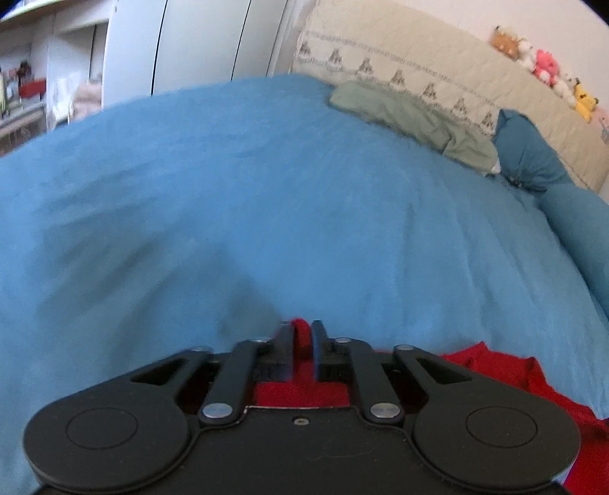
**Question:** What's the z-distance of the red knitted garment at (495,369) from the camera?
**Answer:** 20.6 cm.

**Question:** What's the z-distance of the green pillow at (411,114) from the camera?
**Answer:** 82.0 cm.

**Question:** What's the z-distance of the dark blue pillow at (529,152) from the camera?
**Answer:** 85.7 cm.

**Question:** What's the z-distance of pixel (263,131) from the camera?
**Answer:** 47.9 cm.

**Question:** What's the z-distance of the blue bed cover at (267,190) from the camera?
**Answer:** 33.3 cm.

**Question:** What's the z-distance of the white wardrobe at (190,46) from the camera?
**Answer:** 69.2 cm.

